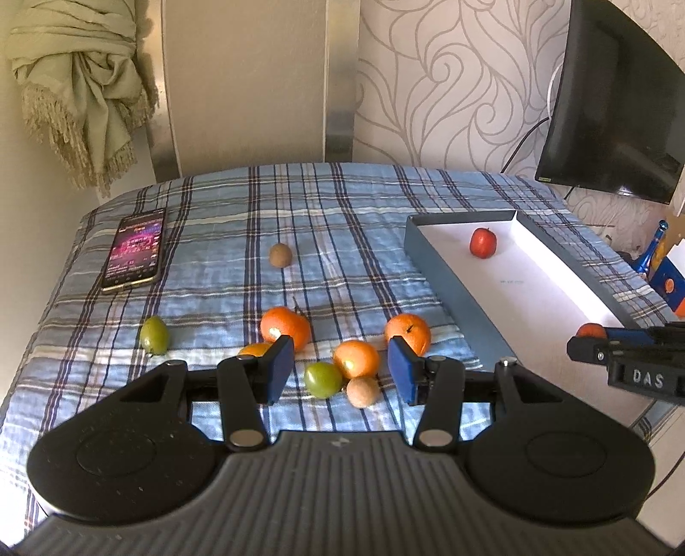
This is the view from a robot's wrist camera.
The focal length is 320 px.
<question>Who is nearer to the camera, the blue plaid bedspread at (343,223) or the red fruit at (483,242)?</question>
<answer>the red fruit</answer>
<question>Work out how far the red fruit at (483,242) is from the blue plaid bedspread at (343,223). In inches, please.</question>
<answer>6.8 inches</answer>
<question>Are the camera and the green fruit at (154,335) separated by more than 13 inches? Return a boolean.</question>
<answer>false</answer>
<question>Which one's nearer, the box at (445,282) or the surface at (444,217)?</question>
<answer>the box at (445,282)</answer>
